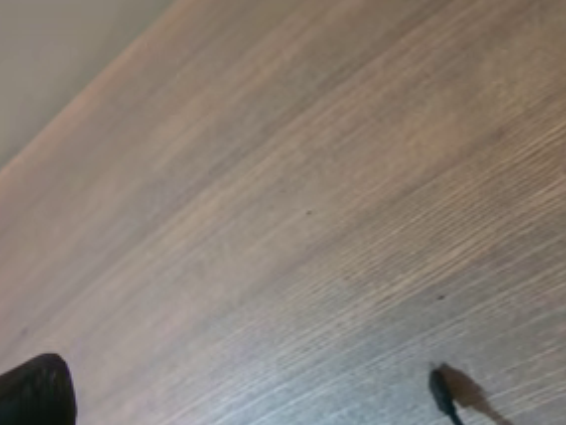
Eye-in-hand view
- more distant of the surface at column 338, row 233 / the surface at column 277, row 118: The surface at column 277, row 118.
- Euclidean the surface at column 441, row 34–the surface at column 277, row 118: 12.9 cm.
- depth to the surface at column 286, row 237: 38.7 cm.
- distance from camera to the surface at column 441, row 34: 35.0 cm.
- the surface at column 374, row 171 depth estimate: 35.4 cm.
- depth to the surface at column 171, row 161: 50.5 cm.
